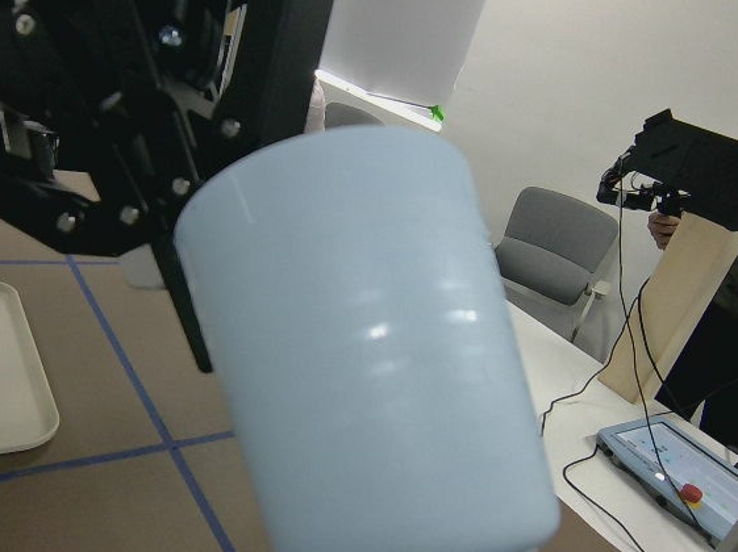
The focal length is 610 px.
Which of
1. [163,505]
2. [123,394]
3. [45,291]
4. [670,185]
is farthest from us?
[670,185]

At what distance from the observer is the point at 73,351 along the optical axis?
2.264 ft

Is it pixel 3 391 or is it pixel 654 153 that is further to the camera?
pixel 654 153

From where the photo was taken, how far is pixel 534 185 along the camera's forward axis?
2.973 metres

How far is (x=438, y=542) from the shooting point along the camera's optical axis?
0.110m

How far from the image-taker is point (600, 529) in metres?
0.871

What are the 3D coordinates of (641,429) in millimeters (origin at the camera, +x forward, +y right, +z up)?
(1127, 501, -282)

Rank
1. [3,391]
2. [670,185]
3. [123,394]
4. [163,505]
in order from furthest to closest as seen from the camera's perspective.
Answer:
[670,185] > [123,394] > [3,391] > [163,505]

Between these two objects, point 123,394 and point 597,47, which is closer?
point 123,394

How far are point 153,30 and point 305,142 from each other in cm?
7.0

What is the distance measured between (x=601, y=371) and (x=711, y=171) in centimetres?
45.6

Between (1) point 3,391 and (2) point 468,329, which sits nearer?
(2) point 468,329

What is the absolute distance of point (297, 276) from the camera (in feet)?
0.388

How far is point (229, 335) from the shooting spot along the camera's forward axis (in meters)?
0.126

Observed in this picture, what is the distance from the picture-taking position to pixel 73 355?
2.248 feet

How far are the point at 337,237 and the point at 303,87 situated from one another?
2.44 inches

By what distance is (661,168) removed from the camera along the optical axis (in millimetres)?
1233

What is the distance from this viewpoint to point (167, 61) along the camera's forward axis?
16.1cm

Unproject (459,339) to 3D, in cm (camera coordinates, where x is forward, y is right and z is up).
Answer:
(12.2, 1.8, -1.3)

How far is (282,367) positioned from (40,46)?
11.9 centimetres

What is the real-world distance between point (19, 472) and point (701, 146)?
122.1 cm

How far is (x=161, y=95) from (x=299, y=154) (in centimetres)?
5.9

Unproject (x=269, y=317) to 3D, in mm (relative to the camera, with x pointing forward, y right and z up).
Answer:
(120, -20, -8)
